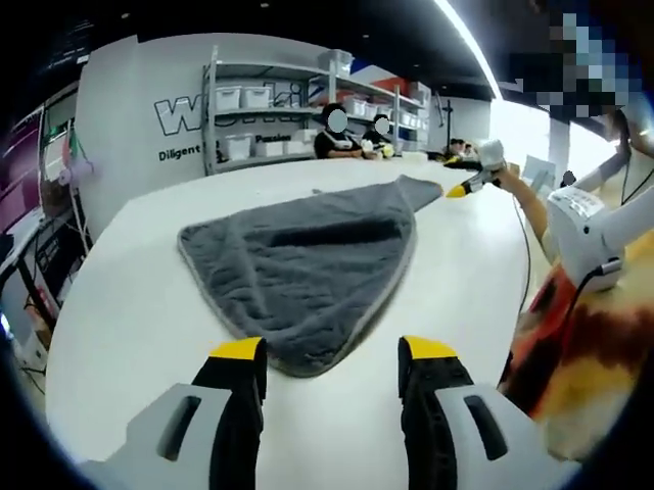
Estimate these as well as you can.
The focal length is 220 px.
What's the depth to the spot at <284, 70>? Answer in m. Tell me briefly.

Depth: 1.95 m.

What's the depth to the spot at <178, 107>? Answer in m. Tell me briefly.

Depth: 1.66 m.

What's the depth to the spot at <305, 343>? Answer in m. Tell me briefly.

Depth: 0.14 m.

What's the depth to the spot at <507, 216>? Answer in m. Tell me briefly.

Depth: 0.45 m.

